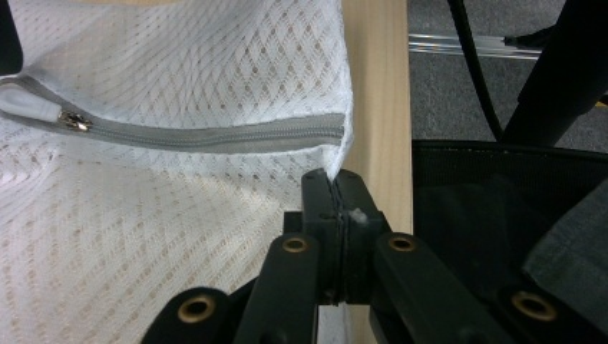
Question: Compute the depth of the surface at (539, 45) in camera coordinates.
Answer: 1.126 m

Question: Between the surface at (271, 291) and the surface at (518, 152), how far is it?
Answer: 0.265 m

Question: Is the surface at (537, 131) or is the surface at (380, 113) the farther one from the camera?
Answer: the surface at (537, 131)

